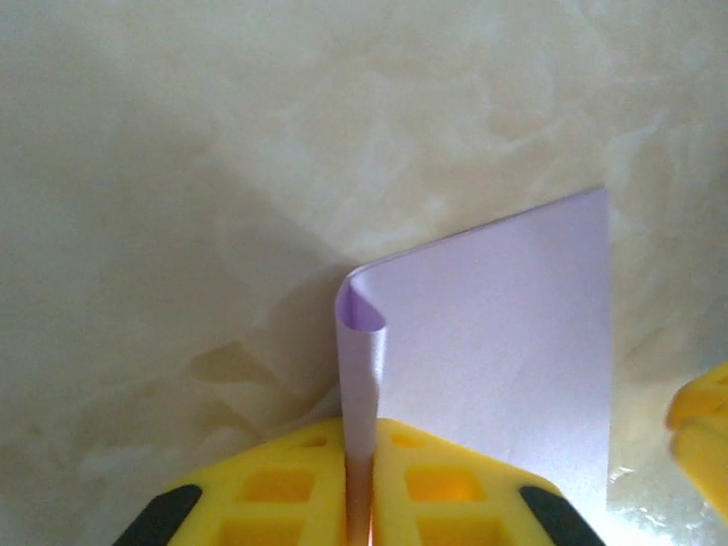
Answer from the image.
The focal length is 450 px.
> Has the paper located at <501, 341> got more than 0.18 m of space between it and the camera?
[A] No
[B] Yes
[A] No
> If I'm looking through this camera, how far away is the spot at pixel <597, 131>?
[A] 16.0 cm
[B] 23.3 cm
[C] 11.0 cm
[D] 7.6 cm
[C] 11.0 cm
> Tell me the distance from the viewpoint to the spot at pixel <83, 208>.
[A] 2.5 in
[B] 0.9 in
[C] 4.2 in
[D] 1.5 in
[A] 2.5 in
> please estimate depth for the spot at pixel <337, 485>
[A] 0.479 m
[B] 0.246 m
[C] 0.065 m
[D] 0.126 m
[C] 0.065 m
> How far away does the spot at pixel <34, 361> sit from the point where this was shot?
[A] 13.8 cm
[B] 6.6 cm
[B] 6.6 cm
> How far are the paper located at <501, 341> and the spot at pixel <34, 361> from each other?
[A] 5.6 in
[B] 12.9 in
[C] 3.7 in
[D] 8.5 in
[C] 3.7 in
